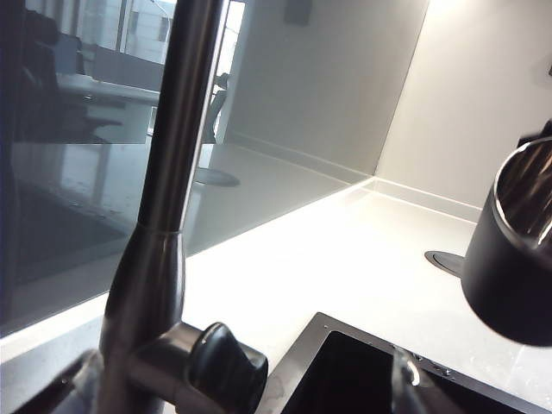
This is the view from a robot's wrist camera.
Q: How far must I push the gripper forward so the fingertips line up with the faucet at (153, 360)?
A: 7.1 centimeters.
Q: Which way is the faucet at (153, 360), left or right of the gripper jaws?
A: Left.
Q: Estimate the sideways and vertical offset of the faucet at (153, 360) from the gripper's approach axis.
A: 5.7 centimeters to the left and 8.4 centimeters down.
